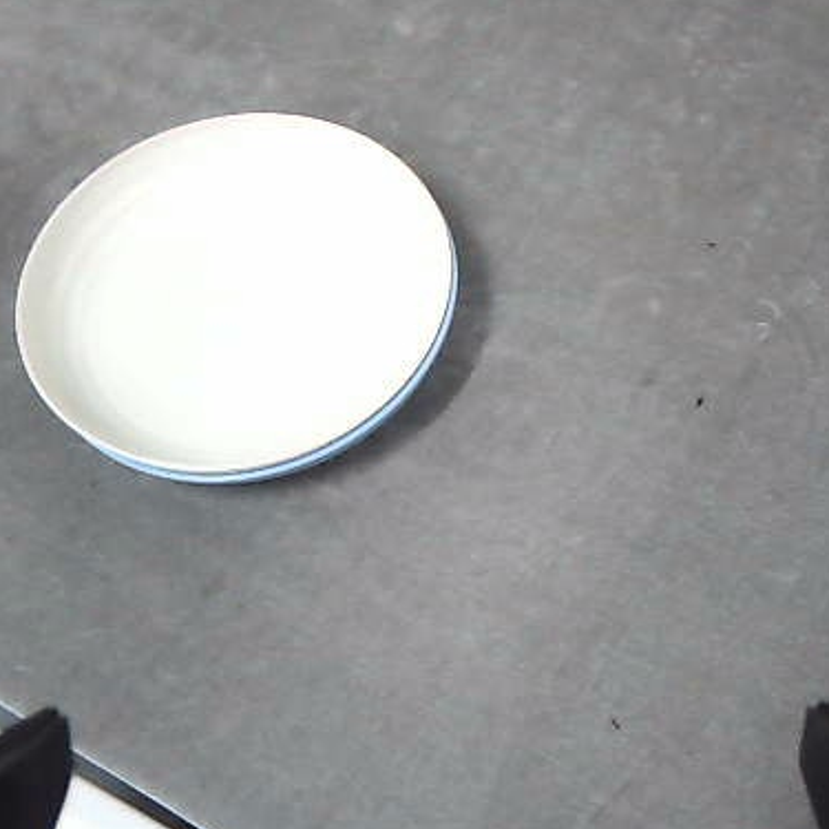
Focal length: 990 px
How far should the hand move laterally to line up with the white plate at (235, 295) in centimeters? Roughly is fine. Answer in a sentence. Compared with the fingertips, the white plate at (235, 295) sits off to the side by 10cm to the left.
